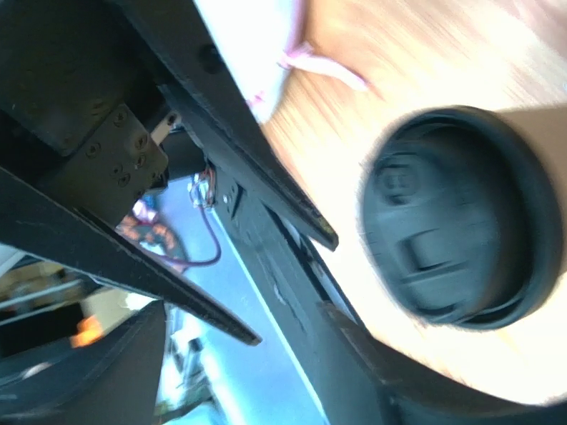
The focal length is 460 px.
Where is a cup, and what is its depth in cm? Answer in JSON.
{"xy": [505, 190], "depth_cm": 14.4}
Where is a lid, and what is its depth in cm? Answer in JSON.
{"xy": [447, 222], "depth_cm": 16.0}
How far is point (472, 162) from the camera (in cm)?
14.8
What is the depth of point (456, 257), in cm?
16.1
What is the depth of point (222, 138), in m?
0.151
